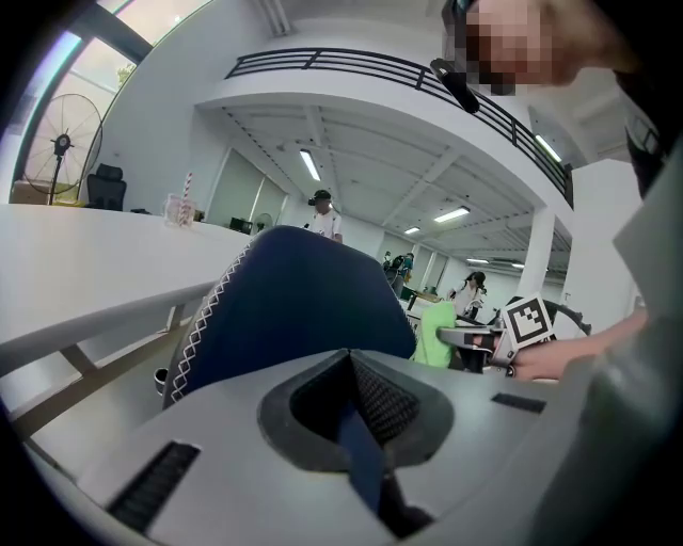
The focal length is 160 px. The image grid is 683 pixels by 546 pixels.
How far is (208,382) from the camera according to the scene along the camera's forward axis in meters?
0.09

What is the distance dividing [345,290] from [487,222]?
14.447ft

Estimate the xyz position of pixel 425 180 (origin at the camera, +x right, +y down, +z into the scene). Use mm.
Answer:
(1392, -1537, 2302)

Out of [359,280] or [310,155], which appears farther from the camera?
[310,155]

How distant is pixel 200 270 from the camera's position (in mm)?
161

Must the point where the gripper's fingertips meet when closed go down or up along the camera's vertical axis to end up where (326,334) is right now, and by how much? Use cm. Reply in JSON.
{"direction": "down", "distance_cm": 2.7}

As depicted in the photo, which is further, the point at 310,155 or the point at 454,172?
the point at 310,155

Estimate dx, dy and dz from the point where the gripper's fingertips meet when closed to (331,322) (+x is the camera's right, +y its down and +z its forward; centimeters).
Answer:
(-2.2, 1.4, 9.8)

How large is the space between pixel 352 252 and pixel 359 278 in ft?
0.16

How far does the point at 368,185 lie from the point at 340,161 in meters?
0.99

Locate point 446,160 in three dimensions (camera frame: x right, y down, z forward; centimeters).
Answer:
(139.4, -149.6, 166.1)

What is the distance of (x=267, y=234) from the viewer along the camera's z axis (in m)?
0.17

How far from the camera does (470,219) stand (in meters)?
3.17

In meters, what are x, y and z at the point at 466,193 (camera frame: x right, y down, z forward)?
(2.295, -1.453, 2.342)

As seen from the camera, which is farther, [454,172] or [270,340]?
[454,172]

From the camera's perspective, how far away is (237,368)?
11.2cm

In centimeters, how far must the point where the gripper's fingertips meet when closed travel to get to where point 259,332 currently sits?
9.1

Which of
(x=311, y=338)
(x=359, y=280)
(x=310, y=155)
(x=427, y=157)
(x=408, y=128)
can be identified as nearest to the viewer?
(x=311, y=338)

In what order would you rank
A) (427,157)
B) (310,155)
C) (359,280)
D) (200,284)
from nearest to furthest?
(200,284) < (359,280) < (427,157) < (310,155)

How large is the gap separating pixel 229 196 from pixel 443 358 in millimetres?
4389

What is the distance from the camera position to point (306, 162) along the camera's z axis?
275.7cm

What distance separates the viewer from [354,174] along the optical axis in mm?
3323

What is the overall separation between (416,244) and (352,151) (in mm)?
3400

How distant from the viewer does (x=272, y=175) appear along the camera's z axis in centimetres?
402.6

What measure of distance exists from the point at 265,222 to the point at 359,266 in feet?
15.55

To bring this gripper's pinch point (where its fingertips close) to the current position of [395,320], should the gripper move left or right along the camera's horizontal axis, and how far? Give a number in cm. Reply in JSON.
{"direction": "right", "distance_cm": 10.6}

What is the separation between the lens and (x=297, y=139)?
2.48 metres
